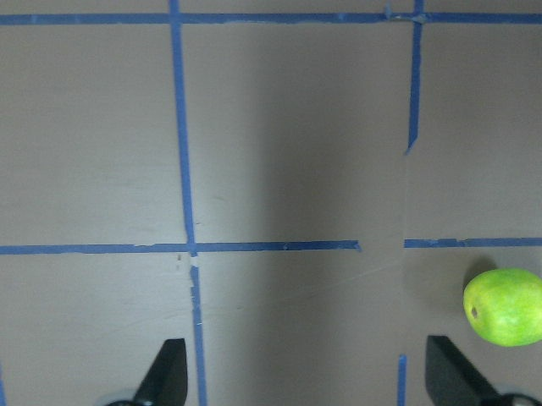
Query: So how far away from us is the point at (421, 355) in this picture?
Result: 46.6 centimeters, roughly.
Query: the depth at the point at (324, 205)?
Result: The point at (324, 205) sits about 43.1 centimeters away.
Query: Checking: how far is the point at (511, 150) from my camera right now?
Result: Around 42.5 centimeters.
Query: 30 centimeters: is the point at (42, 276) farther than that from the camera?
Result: yes
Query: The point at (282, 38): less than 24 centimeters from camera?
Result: no
